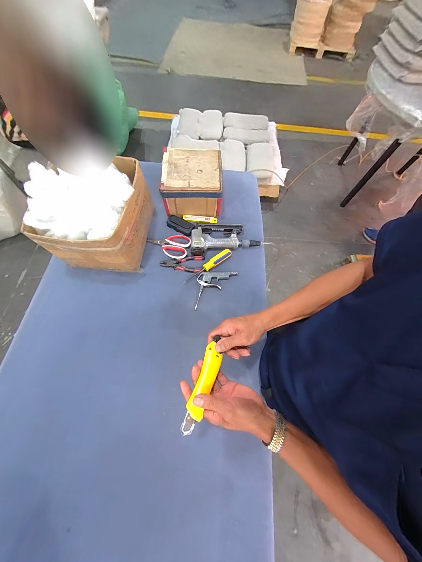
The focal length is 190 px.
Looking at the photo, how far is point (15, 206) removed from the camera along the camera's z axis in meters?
1.232

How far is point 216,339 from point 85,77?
1911 millimetres

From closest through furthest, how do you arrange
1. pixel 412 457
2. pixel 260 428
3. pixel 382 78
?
pixel 412 457 → pixel 260 428 → pixel 382 78

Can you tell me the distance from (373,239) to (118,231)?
1974mm

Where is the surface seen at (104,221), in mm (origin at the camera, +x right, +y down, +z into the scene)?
(-280, -156, 494)

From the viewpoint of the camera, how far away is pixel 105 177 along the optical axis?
0.512 m

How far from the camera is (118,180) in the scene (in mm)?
509

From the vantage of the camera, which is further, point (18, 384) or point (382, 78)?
point (382, 78)

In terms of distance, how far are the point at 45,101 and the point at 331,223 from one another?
2371 millimetres

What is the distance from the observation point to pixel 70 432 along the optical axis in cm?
46.3

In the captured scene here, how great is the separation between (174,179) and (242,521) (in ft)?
3.146

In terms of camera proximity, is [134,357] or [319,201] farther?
[319,201]

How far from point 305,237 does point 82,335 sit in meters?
1.734

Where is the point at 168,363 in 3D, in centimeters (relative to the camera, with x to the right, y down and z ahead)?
(-12.6, 24.3, 55.2)

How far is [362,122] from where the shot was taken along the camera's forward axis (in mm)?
1377

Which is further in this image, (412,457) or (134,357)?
(134,357)

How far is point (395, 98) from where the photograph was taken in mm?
1114

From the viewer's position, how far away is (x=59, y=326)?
0.567 meters

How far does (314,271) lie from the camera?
60.70 inches

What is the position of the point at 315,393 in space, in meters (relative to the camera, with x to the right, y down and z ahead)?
(0.160, 0.174, 0.287)

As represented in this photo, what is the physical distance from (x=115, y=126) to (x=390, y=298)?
87.60 inches

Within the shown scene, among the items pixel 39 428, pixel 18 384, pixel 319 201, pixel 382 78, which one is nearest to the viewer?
pixel 39 428

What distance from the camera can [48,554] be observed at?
0.382 m
